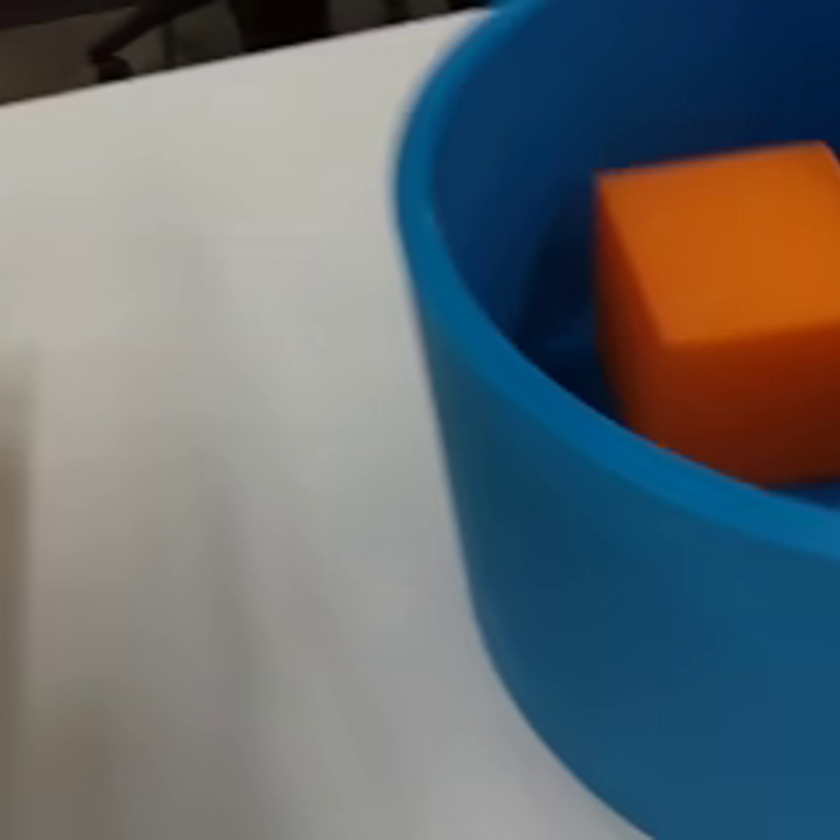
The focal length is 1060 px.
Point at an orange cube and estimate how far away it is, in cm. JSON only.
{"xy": [761, 299], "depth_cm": 21.0}
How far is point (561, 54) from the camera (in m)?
0.213
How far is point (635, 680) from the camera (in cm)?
16.8
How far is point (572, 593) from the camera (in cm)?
16.6
